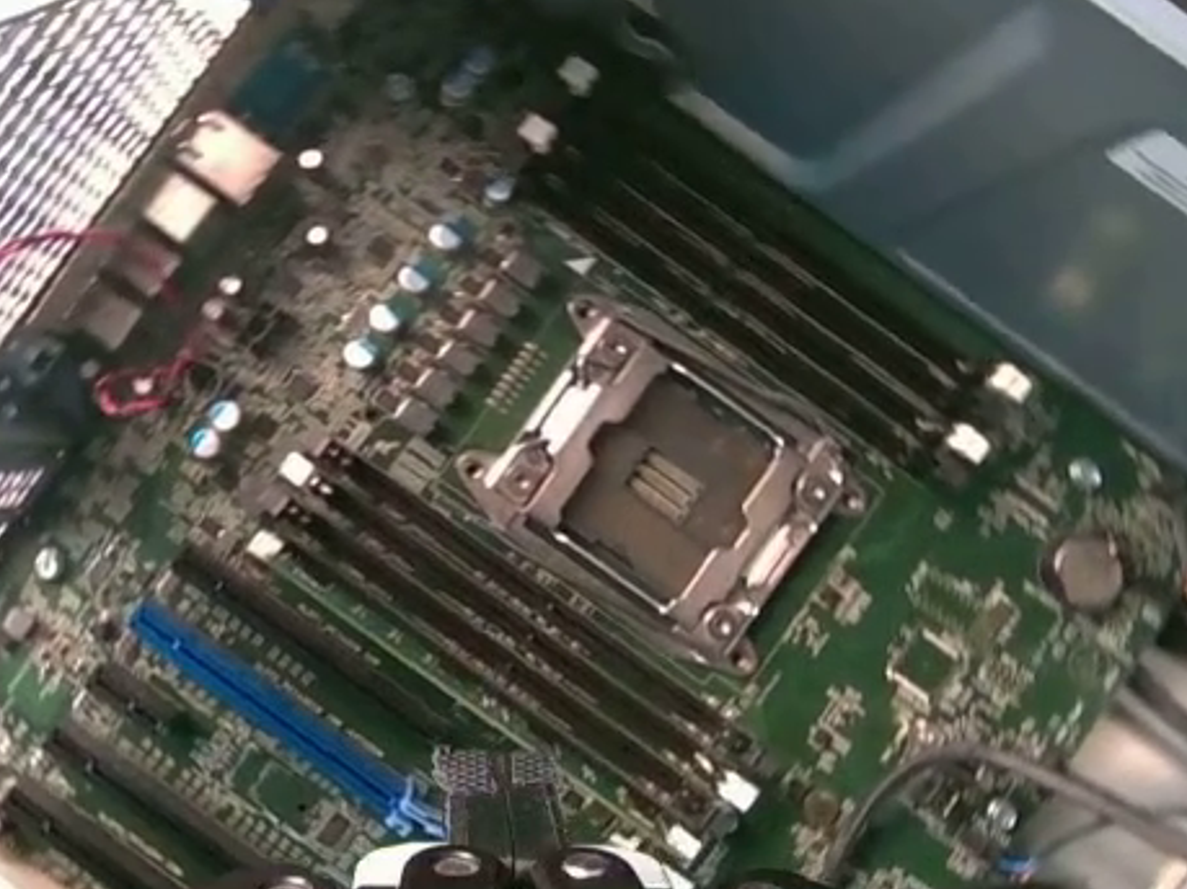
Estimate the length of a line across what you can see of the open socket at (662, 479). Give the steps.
Real size ~ 8.4 cm
Opposite edges: (538, 408), (796, 557)
Size in the image = sqrt((796 - 538)**2 + (557 - 408)**2) = 298 px
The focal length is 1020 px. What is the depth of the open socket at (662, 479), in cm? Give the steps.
Depth = focal length * real size / size in the image = 1020 * 8.4 / 298 = 28.8 cm
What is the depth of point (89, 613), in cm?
29.2
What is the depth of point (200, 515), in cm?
29.3
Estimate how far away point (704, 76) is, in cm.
28.0
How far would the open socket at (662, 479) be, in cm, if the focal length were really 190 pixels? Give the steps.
Depth = focal length * real size / size in the image = 190 * 8.4 / 298 = 5.4 cm
